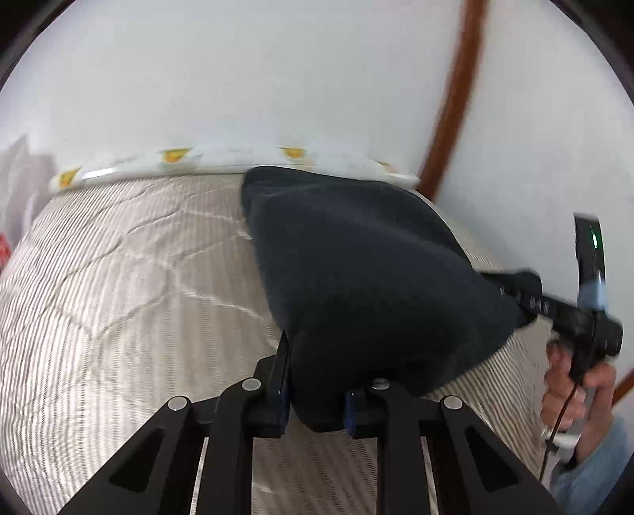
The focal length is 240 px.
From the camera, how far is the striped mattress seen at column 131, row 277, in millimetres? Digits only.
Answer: 192
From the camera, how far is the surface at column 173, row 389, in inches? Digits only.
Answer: 5.1
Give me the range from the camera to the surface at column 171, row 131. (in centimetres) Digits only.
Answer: 35.5
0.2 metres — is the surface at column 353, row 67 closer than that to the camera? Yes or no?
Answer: no
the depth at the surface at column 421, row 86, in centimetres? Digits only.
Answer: 46.7
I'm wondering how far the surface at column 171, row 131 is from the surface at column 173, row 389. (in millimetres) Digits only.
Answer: 459
